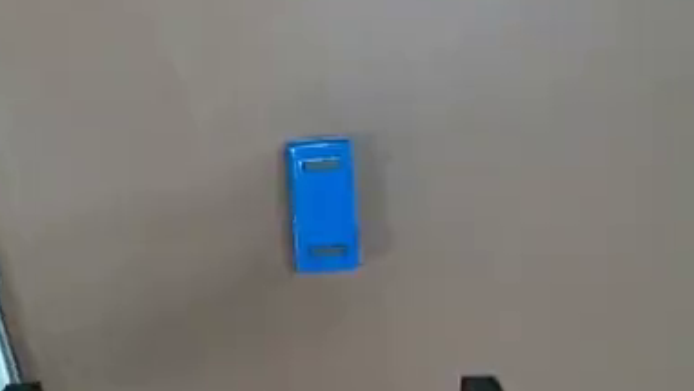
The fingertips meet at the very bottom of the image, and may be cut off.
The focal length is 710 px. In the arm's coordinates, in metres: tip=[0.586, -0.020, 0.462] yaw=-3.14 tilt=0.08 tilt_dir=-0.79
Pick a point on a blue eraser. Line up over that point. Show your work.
Blue eraser: pixel (322, 188)
Going straight down, the gripper lands at: (318, 170)
Gap right in the image ≈ 0.004 m
Gap up in the image ≈ -0.014 m
Image right, in the arm's axes = (cos(yaw), sin(yaw)) = (cos(-3.14), sin(-3.14)) = (-1.000, -0.002)
Image up, in the arm's axes = (-sin(yaw), cos(yaw)) = (0.002, -1.000)
Move = gap right × image right + gap up × image up = 0.004 × (-1.000, -0.002) + (-0.014) × (0.002, -1.000) = (-0.004, 0.014) m
Goal = tip + move = (0.586, -0.020) + (-0.004, 0.014) = (0.582, -0.006) m
Distance to move = √((-0.004)² + 0.014²) = 0.015 m
Lined up already (within 0.02 m)? 0.015 < 0.02, so yes
